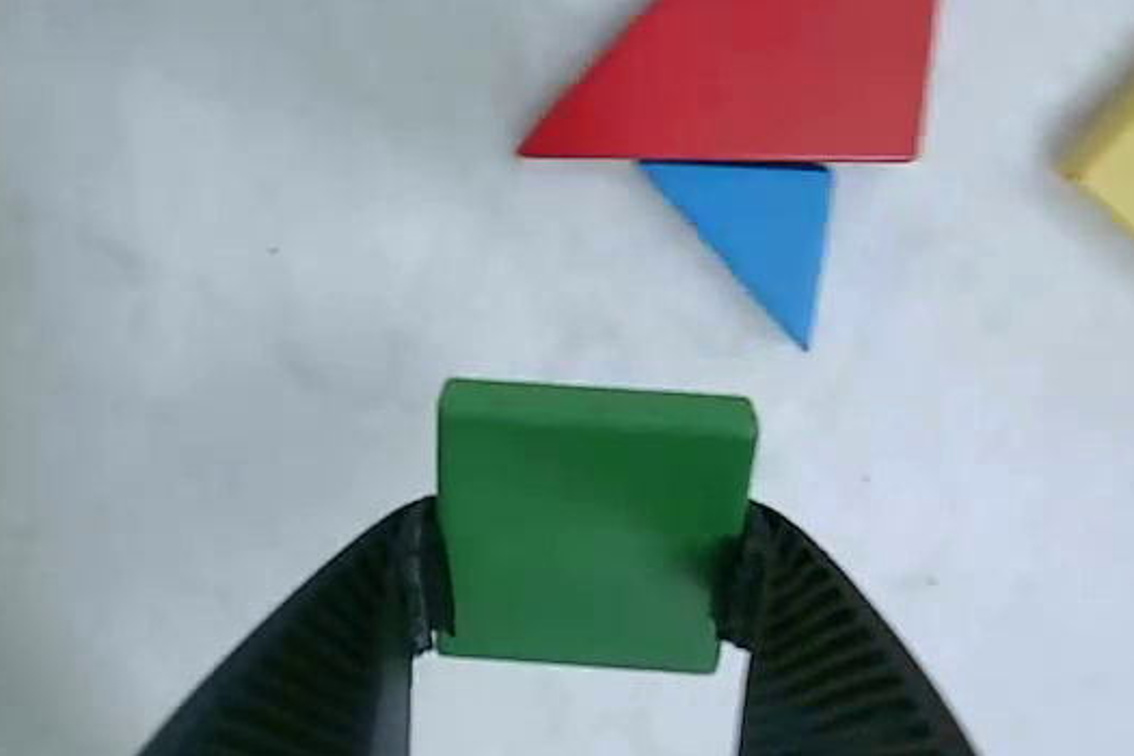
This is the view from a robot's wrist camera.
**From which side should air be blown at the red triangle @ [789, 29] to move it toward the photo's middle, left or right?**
right

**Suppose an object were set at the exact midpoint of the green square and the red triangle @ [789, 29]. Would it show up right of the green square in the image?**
yes

